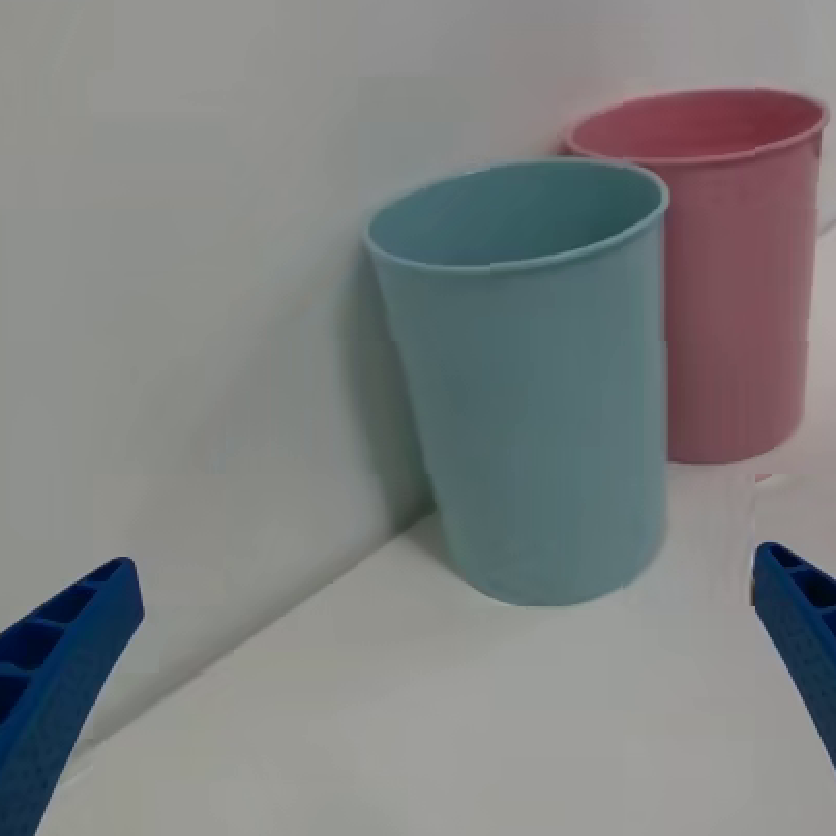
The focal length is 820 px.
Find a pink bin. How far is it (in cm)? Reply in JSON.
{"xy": [717, 267], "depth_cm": 49.7}
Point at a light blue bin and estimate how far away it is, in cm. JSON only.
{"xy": [524, 385], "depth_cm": 40.9}
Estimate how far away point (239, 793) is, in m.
0.410
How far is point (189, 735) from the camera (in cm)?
44.6
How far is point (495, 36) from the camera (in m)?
0.508
